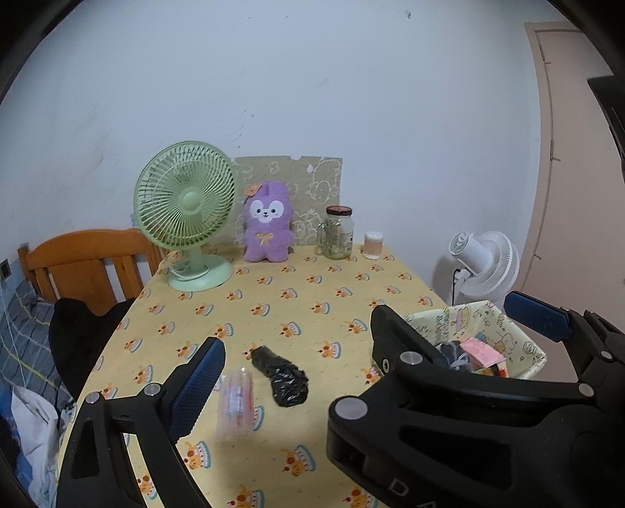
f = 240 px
<question>If the arm adds an item to the right end of the row formed by the white fan at (488, 266) and the purple plush toy, which one does it go next to, the purple plush toy or the white fan at (488, 266)?
A: the white fan B: the purple plush toy</question>
<answer>A</answer>
<question>The arm sets a ruler down so it separates the purple plush toy from the white fan at (488, 266). Which side of the ruler is the white fan at (488, 266) on in the image, left or right?
A: left B: right</question>
<answer>B</answer>
<question>If someone denied that the green desk fan at (187, 211) is nearer the camera than the purple plush toy, would they be right or wrong?
A: right B: wrong</question>
<answer>B</answer>
